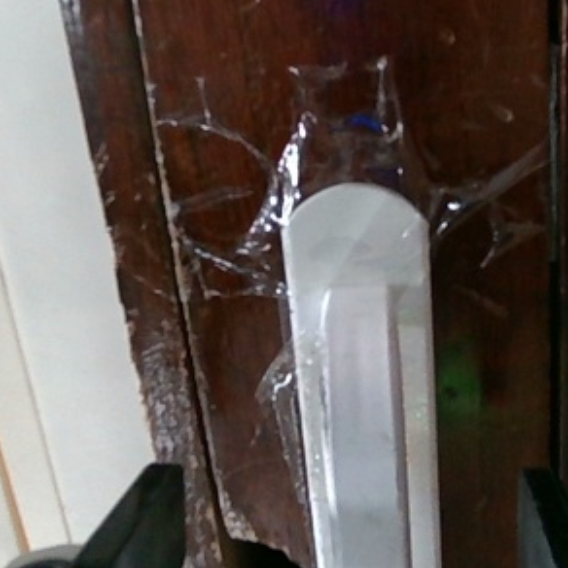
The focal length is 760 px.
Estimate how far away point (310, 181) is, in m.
0.16
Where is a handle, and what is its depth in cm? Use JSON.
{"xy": [362, 397], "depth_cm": 13.5}
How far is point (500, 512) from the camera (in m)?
0.19
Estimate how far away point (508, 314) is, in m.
0.17
